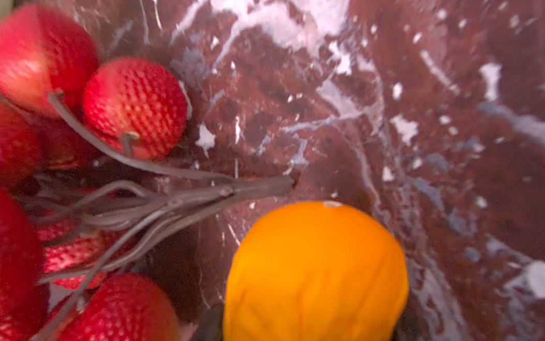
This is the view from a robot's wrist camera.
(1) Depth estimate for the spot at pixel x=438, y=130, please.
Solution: 0.106 m
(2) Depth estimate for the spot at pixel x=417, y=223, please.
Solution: 0.112 m
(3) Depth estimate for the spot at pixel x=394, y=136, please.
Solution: 0.113 m
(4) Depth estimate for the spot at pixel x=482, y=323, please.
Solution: 0.105 m
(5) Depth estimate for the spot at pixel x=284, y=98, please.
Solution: 0.132 m
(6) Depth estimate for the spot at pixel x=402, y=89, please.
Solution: 0.110 m
